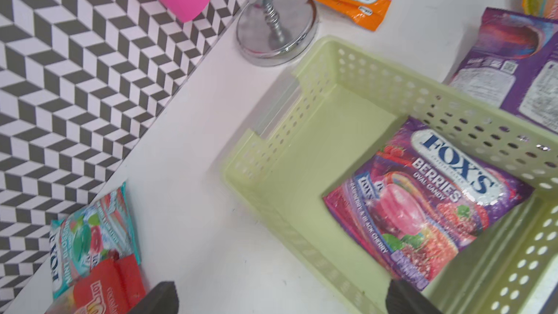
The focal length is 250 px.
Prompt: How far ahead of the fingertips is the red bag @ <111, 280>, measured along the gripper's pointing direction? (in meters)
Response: Looks like 0.160 meters.

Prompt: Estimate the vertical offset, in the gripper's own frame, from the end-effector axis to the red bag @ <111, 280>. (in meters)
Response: The up/down move of the end effector in its own frame that lines it up with the red bag @ <111, 280> is 0.222 meters down.

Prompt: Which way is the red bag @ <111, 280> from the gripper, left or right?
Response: Confirmed: left.

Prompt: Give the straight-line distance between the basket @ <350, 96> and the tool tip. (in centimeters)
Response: I'd put it at 31.0 centimeters.

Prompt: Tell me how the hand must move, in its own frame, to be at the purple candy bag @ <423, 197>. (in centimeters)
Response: Move the gripper 16.5 centimeters to the right, 7.7 centimeters down and 14.6 centimeters forward.

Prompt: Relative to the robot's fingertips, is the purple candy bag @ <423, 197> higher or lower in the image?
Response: In the image, the purple candy bag @ <423, 197> appears higher than the robot's fingertips.

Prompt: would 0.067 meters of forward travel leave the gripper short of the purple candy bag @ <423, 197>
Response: Yes

